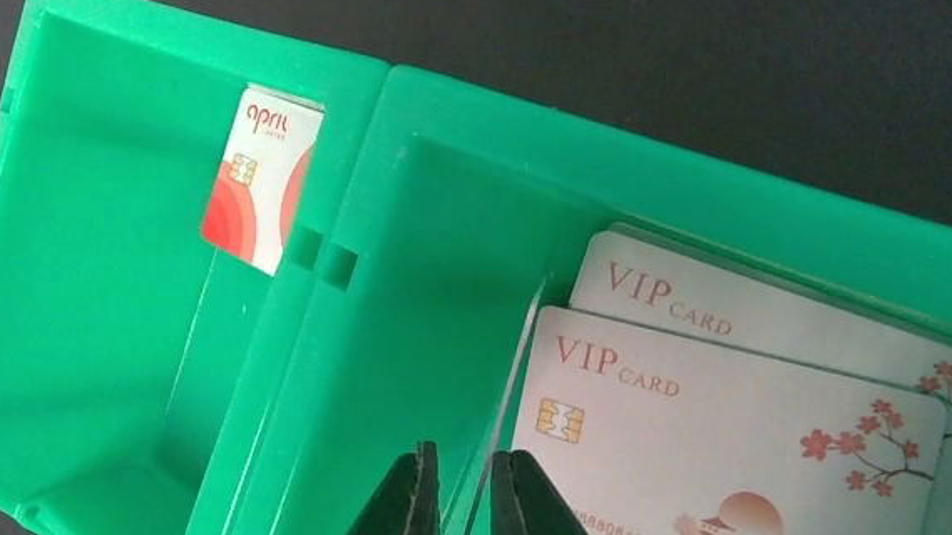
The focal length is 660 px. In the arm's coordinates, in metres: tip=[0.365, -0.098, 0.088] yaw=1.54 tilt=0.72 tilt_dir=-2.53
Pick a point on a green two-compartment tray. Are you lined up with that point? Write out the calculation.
Green two-compartment tray: at (189, 415)
Going straight down, the gripper lands at: (597, 422)
Gap right in the image ~ -0.152 m
Gap up in the image ~ -0.010 m
Image right, in the arm's axes = (cos(yaw), sin(yaw)) = (cos(1.54), sin(1.54)) = (0.031, 1.000)
Image up, in the arm's axes = (-sin(yaw), cos(yaw)) = (-1.000, 0.031)
Move = gap right * image right + gap up * image up = -0.152 * (0.031, 1.000) + (-0.010) * (-1.000, 0.031) = (0.005, -0.152) m
New position = tip + move = (0.365, -0.098) + (0.005, -0.152) = (0.370, -0.250) m
Distance to move = sqrt(0.005**2 + (-0.152)**2) = 0.152 m
Lined up (within 0.02 m)? 0.152 >= 0.02, so no
